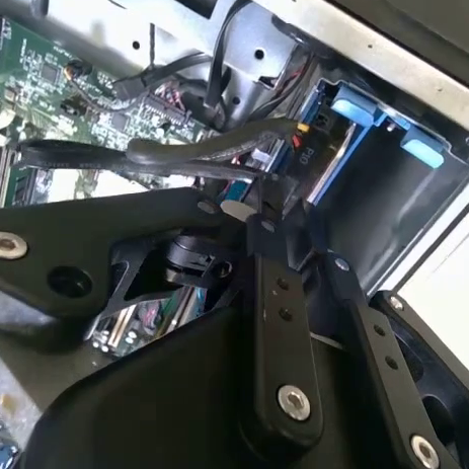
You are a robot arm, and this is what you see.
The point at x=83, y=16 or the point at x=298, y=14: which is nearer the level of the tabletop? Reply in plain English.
It's the point at x=83, y=16.
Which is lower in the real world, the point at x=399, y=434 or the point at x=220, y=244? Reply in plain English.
The point at x=220, y=244 is lower.
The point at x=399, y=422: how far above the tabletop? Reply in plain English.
Its height is 26.2 cm.
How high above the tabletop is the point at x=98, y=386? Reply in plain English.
Its height is 26.9 cm.
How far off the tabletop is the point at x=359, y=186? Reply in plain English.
Its height is 7.4 cm.
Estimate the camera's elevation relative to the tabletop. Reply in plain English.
It's 30.7 cm up.
